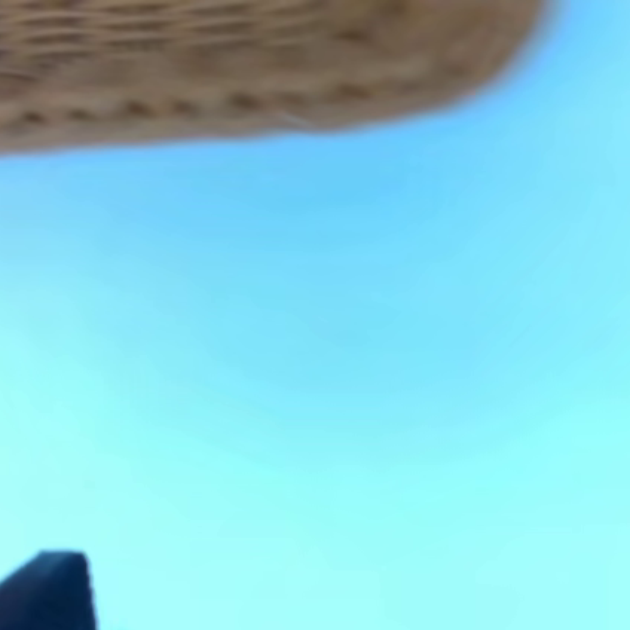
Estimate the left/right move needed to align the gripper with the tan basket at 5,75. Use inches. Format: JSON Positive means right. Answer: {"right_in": -4.6}
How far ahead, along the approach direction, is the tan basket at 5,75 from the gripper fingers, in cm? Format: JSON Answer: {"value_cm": 19.1}
